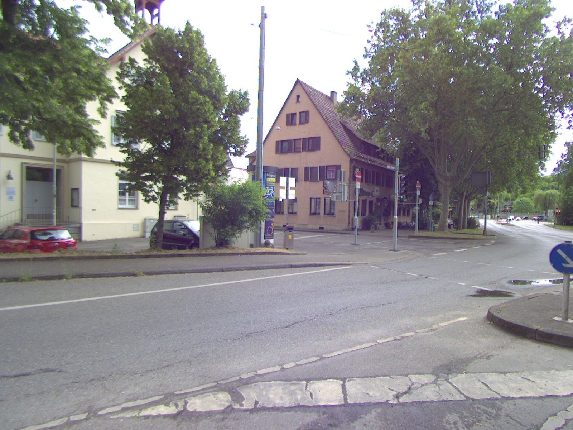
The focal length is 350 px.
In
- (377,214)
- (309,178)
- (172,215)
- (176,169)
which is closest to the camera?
(176,169)

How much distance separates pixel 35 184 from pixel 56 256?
53.1 feet

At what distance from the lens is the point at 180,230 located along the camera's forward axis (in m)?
16.0

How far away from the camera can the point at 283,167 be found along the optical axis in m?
36.4

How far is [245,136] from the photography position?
11886 millimetres

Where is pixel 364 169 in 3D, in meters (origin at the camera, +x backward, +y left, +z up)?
(-34.77, -7.76, 4.34)

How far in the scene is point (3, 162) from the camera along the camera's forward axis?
20724 mm

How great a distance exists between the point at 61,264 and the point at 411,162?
32.4m

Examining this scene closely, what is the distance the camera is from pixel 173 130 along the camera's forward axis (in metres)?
11.9

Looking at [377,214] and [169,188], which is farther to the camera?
[377,214]

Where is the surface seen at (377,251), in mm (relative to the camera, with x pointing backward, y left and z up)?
(-14401, -3795, -1446)

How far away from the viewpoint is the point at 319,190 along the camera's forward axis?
3387 cm

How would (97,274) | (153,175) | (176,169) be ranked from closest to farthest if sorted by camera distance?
(97,274)
(176,169)
(153,175)

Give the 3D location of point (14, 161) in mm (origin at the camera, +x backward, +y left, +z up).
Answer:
(-21065, 15301, 2887)

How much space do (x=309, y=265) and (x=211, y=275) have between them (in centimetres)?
297

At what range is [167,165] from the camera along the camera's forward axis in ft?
39.0

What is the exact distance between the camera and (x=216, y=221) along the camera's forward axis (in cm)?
1248

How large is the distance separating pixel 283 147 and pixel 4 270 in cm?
3081

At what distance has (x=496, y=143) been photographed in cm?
3799

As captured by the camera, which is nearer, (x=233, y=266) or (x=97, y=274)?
(x=97, y=274)

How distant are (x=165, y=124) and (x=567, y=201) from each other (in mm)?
91137

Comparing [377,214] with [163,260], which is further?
[377,214]

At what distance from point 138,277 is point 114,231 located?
16412 mm
